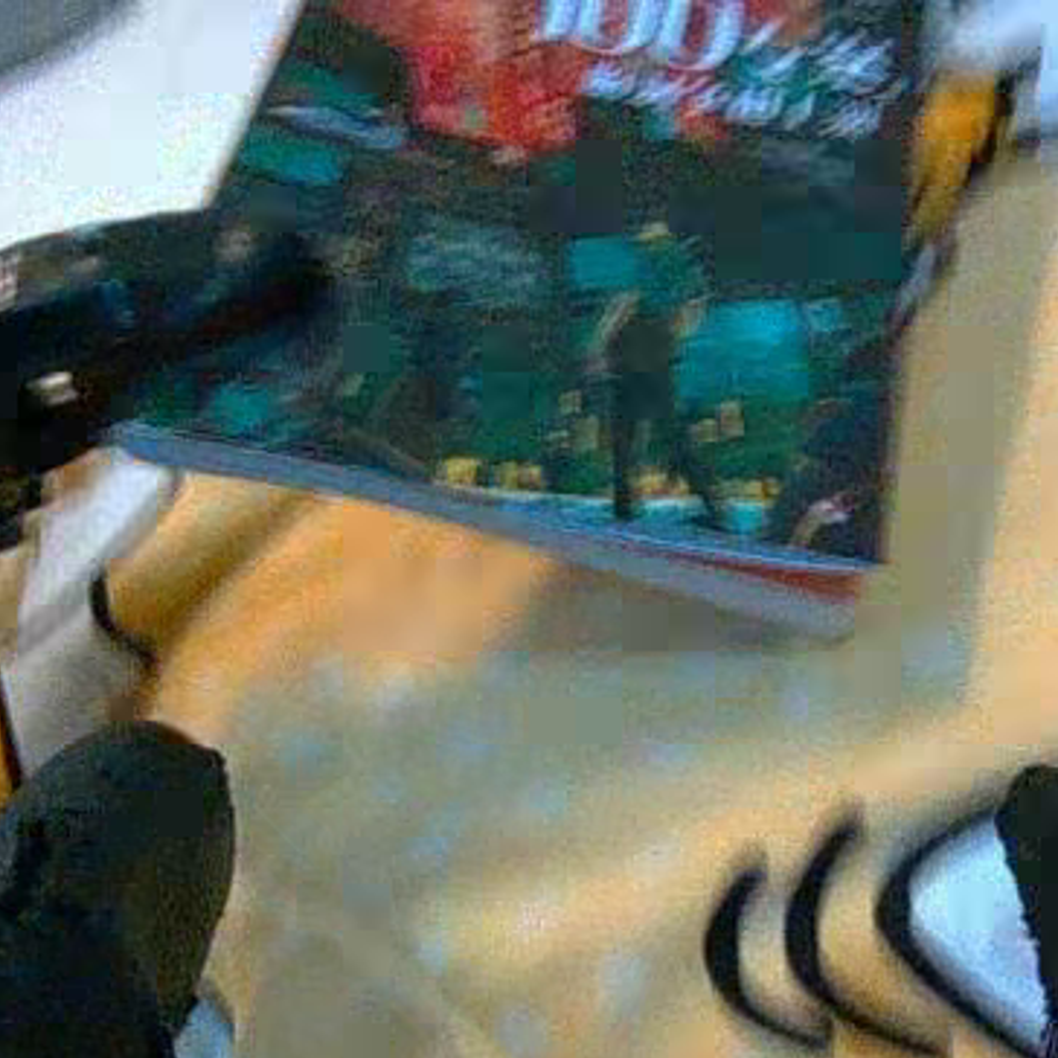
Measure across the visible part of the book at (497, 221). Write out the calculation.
True span ~ 13.7 cm
Endpoints: (232, 154), (897, 324)
Span in the image = sqrt((897 - 232)**2 + (324 - 154)**2) = 686 px
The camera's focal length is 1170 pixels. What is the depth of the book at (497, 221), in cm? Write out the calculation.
Distance = focal length * true span / span in the image = 1170 * 13.7 / 686 = 23.4 cm
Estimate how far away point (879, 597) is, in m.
0.227
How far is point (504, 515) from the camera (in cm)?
20.7
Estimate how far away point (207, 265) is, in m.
0.215
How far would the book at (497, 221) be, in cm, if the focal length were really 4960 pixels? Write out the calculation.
Distance = focal length * true span / span in the image = 4960 * 13.7 / 686 = 99.1 cm
